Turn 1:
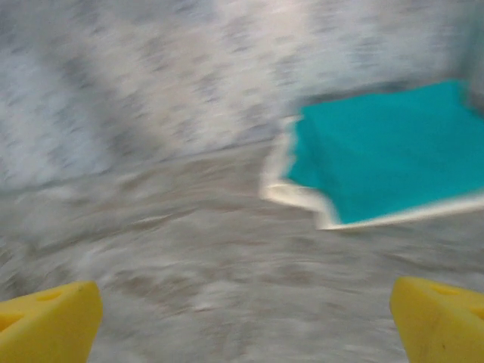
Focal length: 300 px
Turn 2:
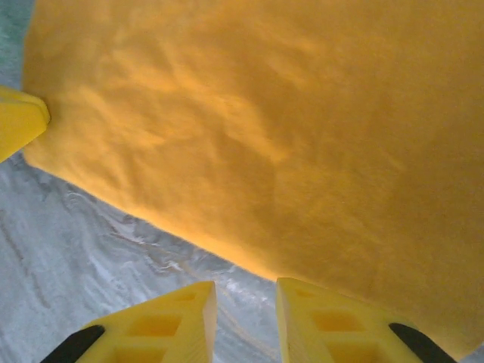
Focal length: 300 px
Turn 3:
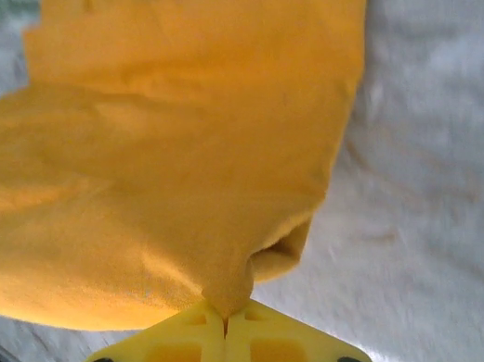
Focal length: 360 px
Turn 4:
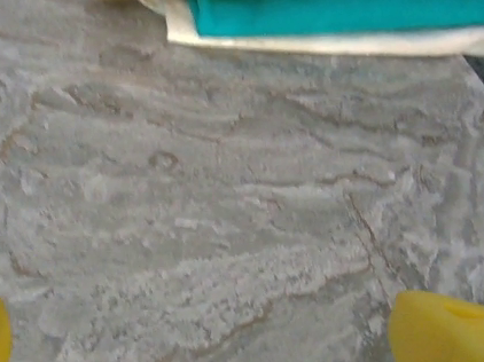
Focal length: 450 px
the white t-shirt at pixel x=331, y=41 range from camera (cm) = 29
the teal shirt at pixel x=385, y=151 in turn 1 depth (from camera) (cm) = 36
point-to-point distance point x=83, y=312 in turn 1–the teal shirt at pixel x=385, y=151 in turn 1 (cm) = 37
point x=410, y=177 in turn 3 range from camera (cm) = 17
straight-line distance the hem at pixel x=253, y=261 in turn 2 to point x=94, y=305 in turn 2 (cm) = 15
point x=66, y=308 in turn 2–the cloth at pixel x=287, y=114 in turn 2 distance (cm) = 23
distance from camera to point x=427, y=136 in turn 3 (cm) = 17
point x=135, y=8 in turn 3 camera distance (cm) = 25
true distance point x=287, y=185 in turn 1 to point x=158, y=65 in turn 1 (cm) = 24
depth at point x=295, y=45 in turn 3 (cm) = 20
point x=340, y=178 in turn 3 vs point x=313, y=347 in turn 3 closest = point x=313, y=347 in turn 3
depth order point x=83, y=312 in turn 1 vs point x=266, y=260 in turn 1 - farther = point x=266, y=260 in turn 1
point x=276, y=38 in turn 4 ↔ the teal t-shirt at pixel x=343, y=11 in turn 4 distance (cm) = 5
